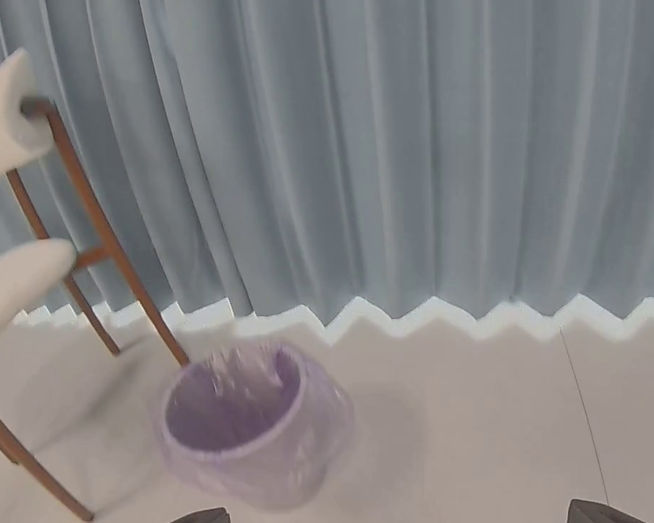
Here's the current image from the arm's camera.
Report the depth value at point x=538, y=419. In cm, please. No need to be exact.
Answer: 59 cm
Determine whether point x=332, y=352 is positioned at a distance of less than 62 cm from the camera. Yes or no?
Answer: No
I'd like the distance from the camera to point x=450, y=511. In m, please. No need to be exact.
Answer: 0.49 m
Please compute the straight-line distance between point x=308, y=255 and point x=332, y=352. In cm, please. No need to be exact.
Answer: 24 cm
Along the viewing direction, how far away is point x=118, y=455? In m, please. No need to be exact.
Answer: 0.74 m
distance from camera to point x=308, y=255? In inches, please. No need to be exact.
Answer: 33 in
